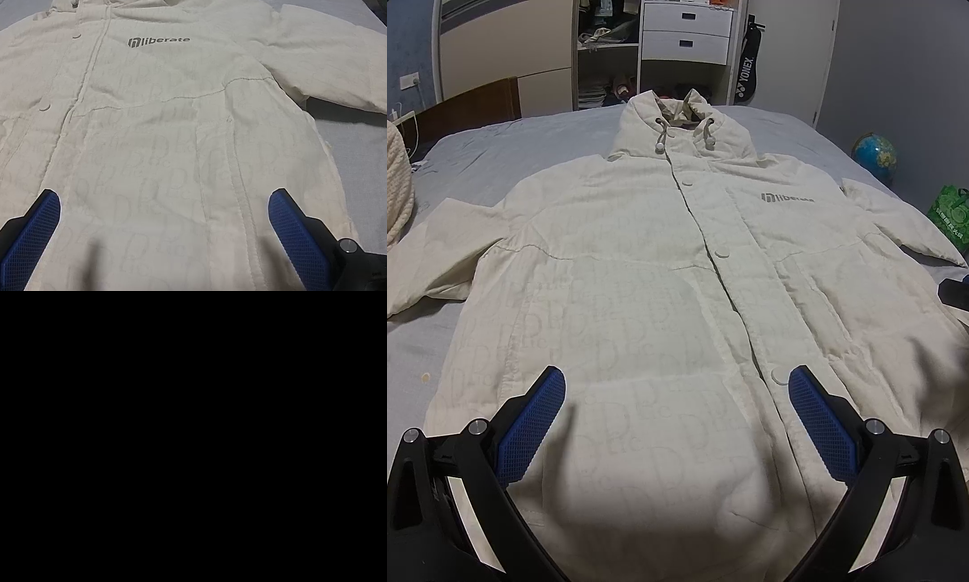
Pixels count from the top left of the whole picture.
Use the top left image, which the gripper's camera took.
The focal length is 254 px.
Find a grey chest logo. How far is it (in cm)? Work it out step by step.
Position in the image: (159, 42)
Edge pixels: (127, 43), (182, 37)
Apparent size = √((182 - 127)² + (43 - 37)²) = 55 px
Real size ≈ 7.3 cm
Depth = focal length · real size / apparent size = 254 · 7.3 / 55 = 33.7 cm
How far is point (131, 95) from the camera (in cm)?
26.2
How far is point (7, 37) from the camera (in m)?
0.399
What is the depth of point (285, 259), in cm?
12.2
